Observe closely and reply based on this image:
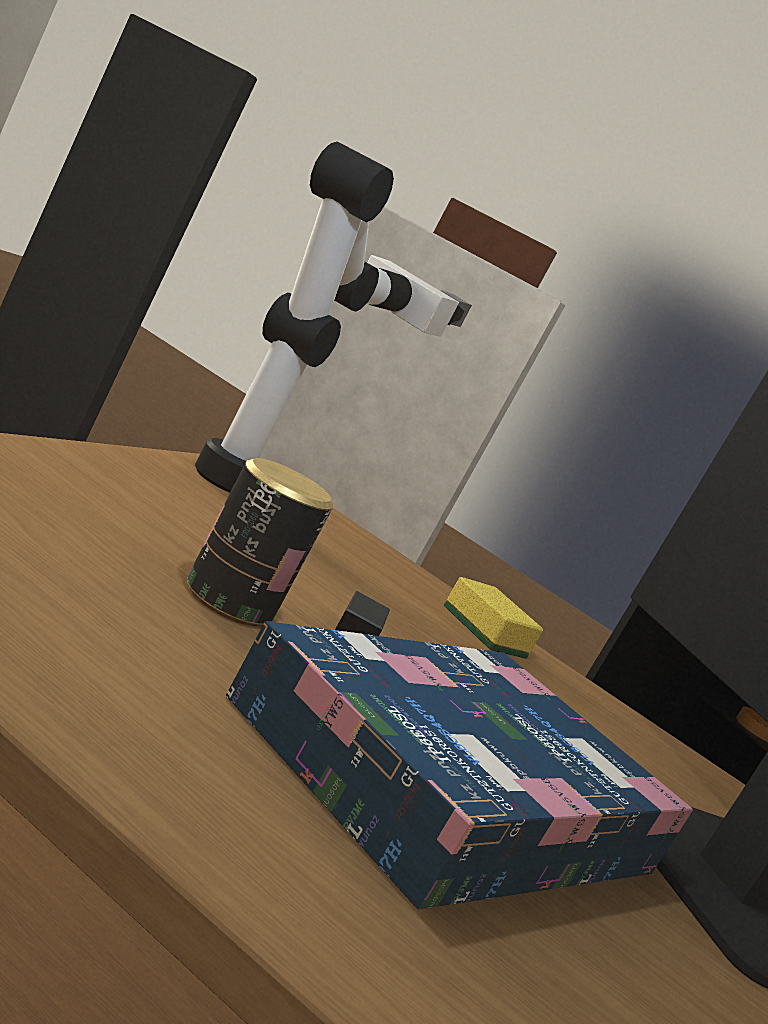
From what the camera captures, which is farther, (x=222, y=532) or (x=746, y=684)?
(x=746, y=684)

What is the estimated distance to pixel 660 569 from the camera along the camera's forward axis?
1.066m

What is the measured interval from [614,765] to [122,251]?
2431mm

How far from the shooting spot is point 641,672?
2.122 meters

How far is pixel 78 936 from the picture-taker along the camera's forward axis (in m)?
1.704

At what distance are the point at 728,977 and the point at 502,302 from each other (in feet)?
7.858

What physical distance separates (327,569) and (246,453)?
16.4cm

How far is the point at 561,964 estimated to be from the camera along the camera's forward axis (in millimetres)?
633

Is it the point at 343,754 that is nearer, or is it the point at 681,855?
the point at 343,754

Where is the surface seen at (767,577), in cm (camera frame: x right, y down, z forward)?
(31.7, 5.4, 94.7)

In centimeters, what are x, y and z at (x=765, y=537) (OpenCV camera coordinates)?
(32.2, 2.2, 96.5)

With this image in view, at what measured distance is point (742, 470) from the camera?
101.9 centimetres

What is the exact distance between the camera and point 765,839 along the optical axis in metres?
0.820

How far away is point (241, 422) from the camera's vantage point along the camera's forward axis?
1171mm

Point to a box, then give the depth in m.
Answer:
(453, 765), 0.657 m

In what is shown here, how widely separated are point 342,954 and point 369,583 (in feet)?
1.977

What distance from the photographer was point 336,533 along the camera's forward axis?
123.8cm

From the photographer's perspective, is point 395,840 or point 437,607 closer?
point 395,840
